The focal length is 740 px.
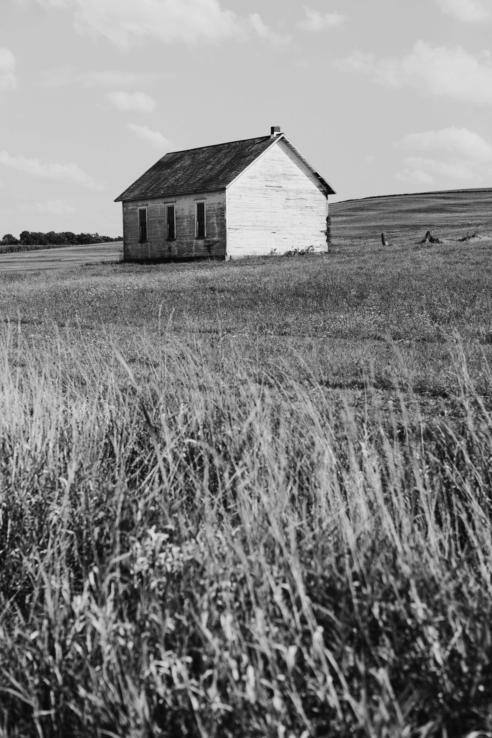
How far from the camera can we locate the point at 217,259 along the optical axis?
1340 inches

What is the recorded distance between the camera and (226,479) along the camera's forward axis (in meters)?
4.07

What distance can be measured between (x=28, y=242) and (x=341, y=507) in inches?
3202

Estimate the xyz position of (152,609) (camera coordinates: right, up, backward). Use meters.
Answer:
(-0.42, -1.09, -3.36)

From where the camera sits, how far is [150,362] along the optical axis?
6.09 meters

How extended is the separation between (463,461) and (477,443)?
0.51 feet

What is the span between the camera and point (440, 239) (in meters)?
34.7

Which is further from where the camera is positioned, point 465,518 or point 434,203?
point 434,203

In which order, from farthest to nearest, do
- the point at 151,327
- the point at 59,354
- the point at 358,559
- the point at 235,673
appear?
the point at 151,327 → the point at 59,354 → the point at 358,559 → the point at 235,673

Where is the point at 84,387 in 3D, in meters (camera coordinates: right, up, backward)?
(-1.57, -0.18, -7.21)

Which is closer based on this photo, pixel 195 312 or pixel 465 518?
pixel 465 518

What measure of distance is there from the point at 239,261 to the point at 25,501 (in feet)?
93.0

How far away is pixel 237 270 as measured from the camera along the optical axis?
88.6 ft

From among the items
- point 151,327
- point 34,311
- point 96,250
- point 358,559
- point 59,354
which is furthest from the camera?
point 96,250

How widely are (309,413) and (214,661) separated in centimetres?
226

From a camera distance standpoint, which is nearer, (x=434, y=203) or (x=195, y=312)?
(x=195, y=312)

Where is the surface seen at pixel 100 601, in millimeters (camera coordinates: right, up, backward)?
(-676, -1081, -3459)

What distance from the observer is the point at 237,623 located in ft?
9.82

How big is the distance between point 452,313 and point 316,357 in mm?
5640

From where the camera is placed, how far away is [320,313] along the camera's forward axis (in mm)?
15398

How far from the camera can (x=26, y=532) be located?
4.40m

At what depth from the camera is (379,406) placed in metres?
6.34

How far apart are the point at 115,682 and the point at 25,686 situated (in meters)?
0.56
